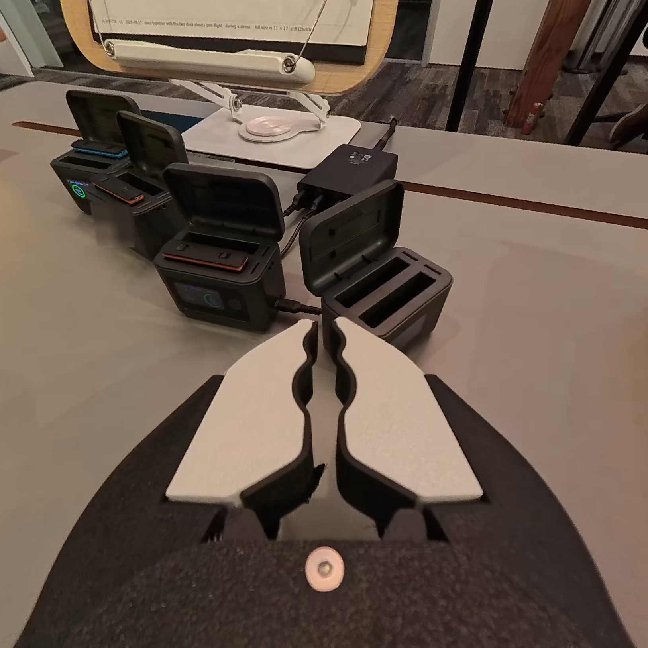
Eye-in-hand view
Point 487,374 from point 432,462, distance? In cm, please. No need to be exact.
16 centimetres
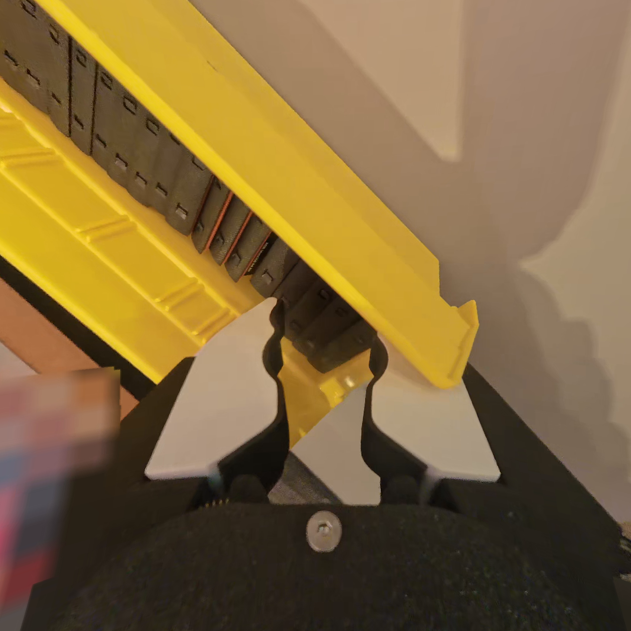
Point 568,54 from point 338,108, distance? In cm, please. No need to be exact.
9 centimetres
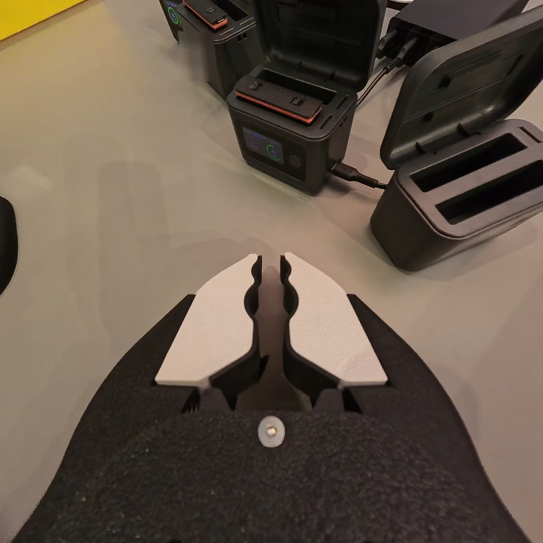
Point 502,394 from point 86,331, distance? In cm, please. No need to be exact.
25 centimetres
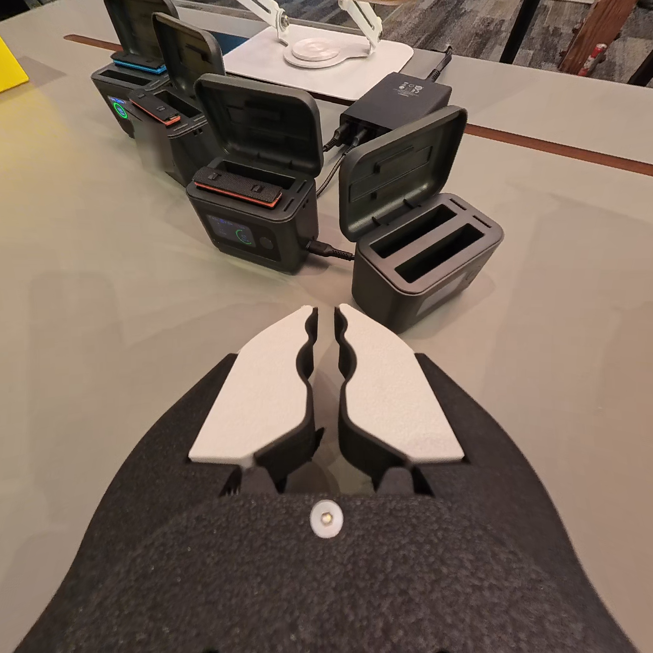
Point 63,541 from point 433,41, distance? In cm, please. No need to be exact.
304 centimetres
